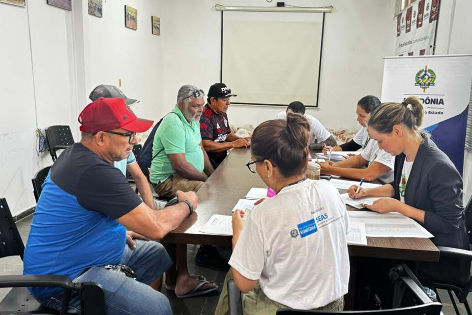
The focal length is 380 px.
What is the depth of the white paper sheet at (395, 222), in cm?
162.2
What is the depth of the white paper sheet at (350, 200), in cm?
190.6
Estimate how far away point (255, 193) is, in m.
2.03
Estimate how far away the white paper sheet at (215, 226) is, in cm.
158.2
